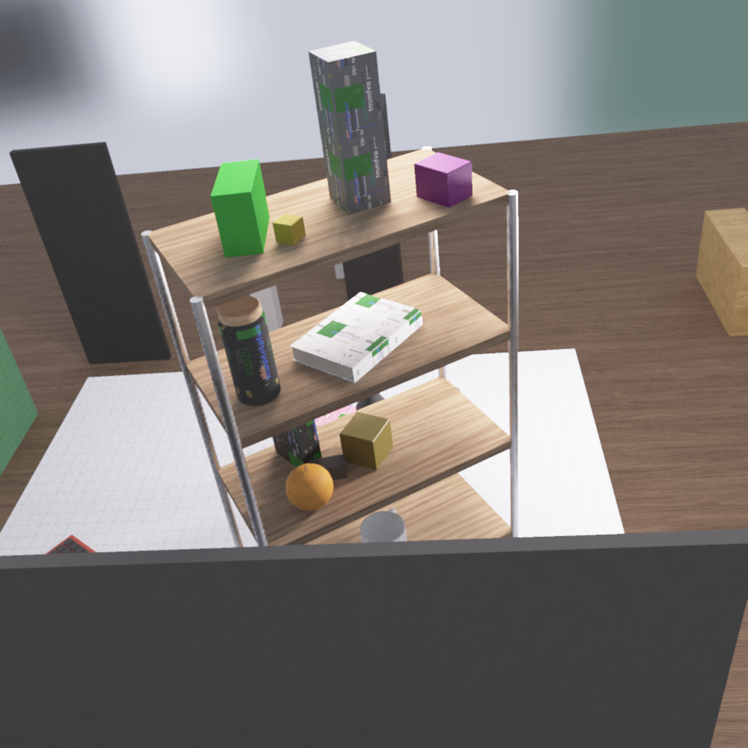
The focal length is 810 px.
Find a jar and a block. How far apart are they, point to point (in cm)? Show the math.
Jar: at (249, 351), depth ~ 110.2 cm
Block: at (366, 440), depth ~ 132.9 cm
Difference across the image ~ 21.1 cm
Depth difference = 132.9 - 110.2 = 22.7 cm
Straight-line distance = sqrt(difference across the image**2 + depth difference**2) = sqrt(21.1**2 + 22.7**2) = 31.0 cm
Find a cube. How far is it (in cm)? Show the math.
Pixel: (289, 229)
Opposite edges: (286, 213), (291, 244)
Apparent size = sqrt((291 - 286)**2 + (244 - 213)**2) = 31 px
True size ~ 4.2 cm
Distance = focal length * true size / apparent size = 810 * 4.2 / 31 = 109.7 cm
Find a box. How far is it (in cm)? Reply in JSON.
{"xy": [241, 208], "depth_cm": 101.5}
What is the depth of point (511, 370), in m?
1.295
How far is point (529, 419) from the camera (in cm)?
180.3
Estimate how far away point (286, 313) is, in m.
4.138
